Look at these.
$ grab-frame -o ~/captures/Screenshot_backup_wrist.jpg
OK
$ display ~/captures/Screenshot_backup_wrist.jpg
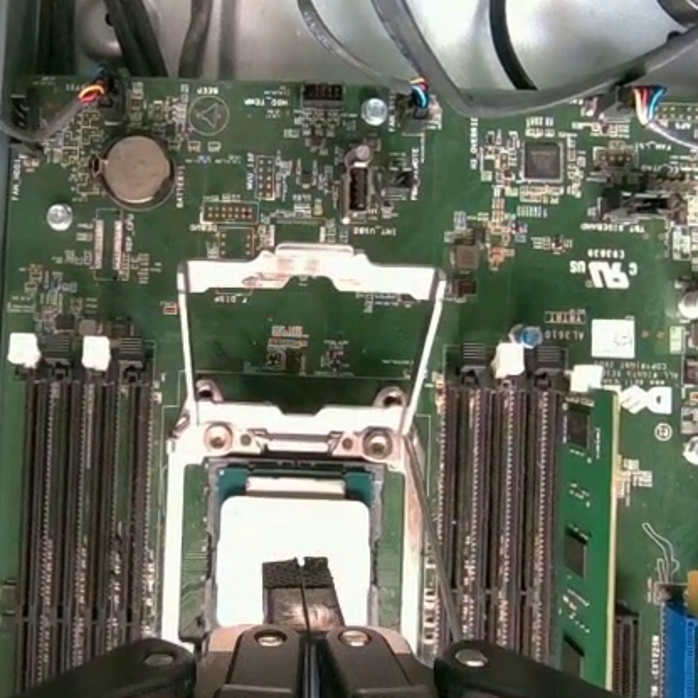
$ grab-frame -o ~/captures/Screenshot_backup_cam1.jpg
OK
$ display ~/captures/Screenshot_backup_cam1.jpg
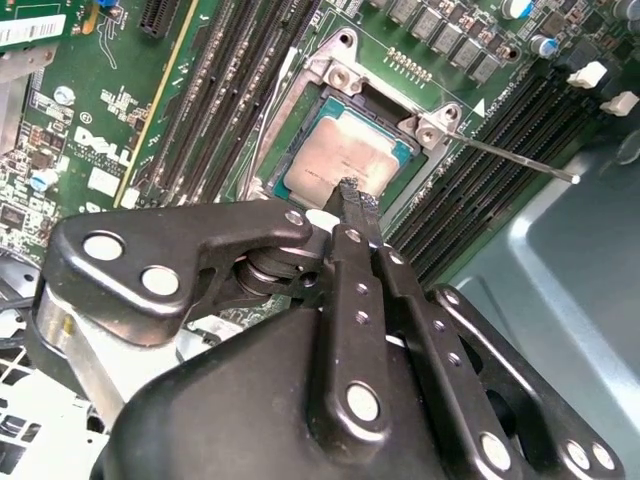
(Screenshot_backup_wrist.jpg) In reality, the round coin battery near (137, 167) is 2.2 cm wide.
